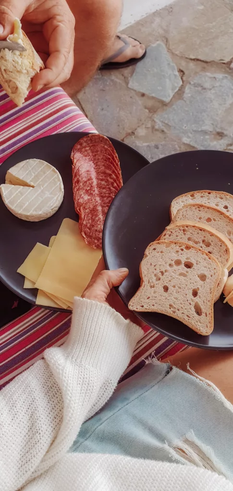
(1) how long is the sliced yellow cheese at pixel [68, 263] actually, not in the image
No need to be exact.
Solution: 106mm.
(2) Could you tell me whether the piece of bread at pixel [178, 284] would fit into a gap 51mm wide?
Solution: No.
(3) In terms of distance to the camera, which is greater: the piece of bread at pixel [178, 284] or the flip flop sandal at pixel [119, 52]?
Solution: The flip flop sandal.
